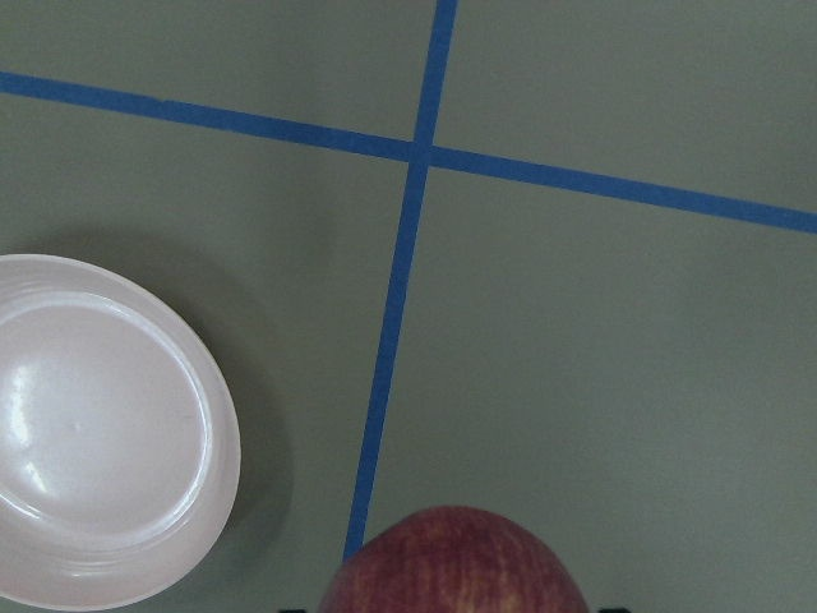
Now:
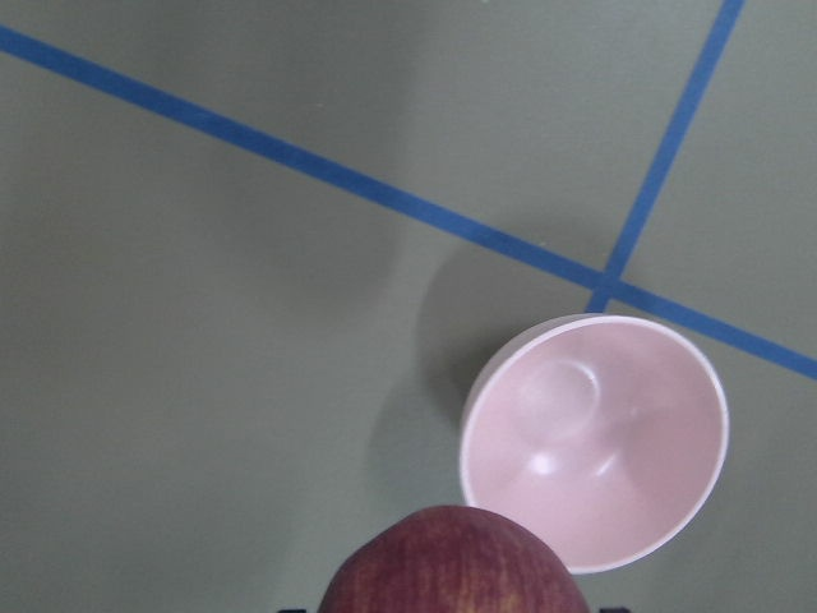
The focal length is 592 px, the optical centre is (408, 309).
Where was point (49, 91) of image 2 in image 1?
[668, 226]
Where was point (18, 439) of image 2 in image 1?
[640, 519]
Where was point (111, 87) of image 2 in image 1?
[719, 211]
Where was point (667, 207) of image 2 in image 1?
out of view
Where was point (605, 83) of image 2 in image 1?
out of view
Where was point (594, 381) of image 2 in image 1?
out of view
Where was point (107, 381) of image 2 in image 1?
[715, 457]
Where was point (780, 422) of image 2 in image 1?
out of view
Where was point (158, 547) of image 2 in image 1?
[757, 594]
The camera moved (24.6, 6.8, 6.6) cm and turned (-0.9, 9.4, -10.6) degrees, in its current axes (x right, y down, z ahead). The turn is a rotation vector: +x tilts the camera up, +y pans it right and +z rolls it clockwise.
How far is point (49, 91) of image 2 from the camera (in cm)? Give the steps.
Match in image 1: (668, 226)
Lens distortion: small
Without the rotation = (668, 226) rotated by (0.9, -9.4, 10.6) degrees = (571, 259)
Disparity in x = 571 - 49 = 522 px
Pixels from centre = 571 - 408 = 163 px
Depth = (focal length × move right - pixels from centre × move ahead) / disparity = (592 × 24.6 - 163 × 6.6) / 522 = (14563.2 - 1075.8) / 522 = 13487.4 / 522 = 25.8 cm
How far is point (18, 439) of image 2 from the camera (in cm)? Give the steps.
Match in image 1: (640, 519)
Lens distortion: small
Without the rotation = (640, 519) rotated by (0.9, -9.4, 10.6) degrees = (495, 528)
Disparity in x = 495 - 18 = 477 px
Pixels from centre = 495 - 408 = 87 px
Depth = (focal length × move right - pixels from centre × move ahead) / disparity = (592 × 24.6 - 87 × 6.6) / 477 = (14563.2 - 574.2) / 477 = 13989 / 477 = 29.3 cm
